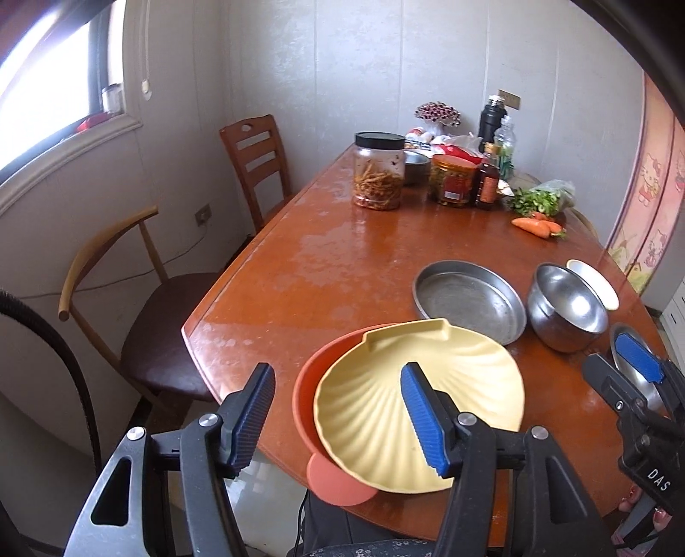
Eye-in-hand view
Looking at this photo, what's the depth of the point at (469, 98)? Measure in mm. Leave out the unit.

832

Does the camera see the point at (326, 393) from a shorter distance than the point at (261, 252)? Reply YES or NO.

YES

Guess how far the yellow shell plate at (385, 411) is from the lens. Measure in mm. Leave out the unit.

188

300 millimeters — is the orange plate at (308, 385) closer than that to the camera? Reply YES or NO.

YES

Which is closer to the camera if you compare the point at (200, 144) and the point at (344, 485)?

point at (344, 485)

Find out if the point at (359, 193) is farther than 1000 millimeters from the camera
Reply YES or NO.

NO

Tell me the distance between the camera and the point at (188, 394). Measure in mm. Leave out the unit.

541

